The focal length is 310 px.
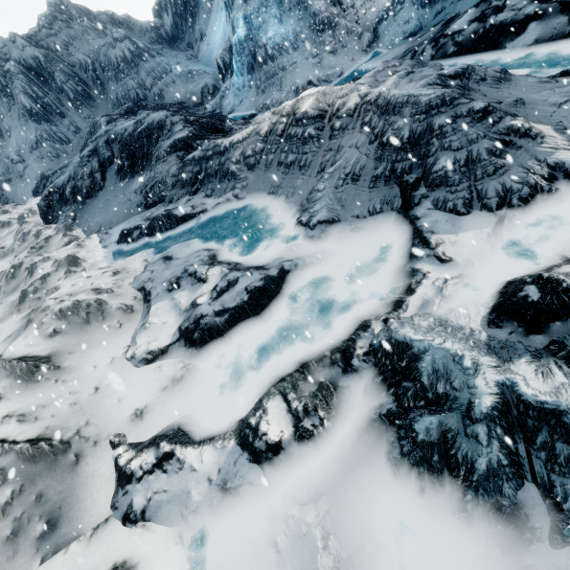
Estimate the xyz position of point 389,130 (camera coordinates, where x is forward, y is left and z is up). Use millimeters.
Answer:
(7056, -2422, 3584)

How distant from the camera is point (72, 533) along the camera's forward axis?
4413 millimetres

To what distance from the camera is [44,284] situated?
10.1m

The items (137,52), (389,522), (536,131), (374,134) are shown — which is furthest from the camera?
(137,52)

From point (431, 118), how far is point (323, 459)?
6.83 metres

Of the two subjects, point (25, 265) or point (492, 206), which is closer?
point (492, 206)

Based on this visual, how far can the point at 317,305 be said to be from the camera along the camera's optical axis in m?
6.07

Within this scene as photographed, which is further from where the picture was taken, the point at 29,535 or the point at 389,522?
the point at 29,535

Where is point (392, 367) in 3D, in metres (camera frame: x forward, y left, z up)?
(4.22, -1.46, -1.12)

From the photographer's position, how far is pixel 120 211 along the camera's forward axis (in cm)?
1418

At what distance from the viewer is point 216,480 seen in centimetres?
424

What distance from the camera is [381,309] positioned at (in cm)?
513

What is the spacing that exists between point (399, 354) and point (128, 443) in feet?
15.1

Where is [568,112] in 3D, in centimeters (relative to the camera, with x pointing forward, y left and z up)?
(632, -587, 357)

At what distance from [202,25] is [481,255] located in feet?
131

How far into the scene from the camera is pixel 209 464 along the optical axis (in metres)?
4.39

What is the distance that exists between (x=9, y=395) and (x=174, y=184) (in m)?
9.43

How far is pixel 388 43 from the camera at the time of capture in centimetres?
1572

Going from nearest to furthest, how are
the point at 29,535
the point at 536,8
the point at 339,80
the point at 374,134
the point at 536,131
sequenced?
the point at 29,535, the point at 536,131, the point at 374,134, the point at 536,8, the point at 339,80

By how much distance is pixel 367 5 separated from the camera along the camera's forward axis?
16710mm

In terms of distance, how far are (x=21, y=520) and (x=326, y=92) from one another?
12.1 metres

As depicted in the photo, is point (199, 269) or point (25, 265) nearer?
point (199, 269)

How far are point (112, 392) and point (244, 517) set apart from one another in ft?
11.7
